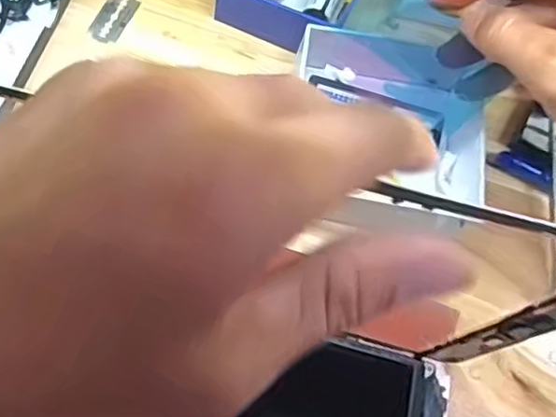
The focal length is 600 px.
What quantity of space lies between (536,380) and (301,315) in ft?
0.849

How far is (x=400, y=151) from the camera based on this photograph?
0.140 meters

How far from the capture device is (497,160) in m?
0.394

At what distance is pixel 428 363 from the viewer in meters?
0.338

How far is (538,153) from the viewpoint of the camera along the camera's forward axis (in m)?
0.387

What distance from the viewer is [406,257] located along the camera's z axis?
0.144 m

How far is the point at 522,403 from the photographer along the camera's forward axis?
1.157ft

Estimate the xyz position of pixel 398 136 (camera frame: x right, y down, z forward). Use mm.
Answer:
(25, -17, 139)

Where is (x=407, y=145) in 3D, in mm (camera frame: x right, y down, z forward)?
(28, -15, 142)

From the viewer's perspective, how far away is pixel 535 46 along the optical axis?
9.99 inches

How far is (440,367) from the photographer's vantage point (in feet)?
1.113

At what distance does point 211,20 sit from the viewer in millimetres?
395

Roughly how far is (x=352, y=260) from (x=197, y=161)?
49mm

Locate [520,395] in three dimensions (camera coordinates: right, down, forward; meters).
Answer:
(0.120, 0.093, 0.353)
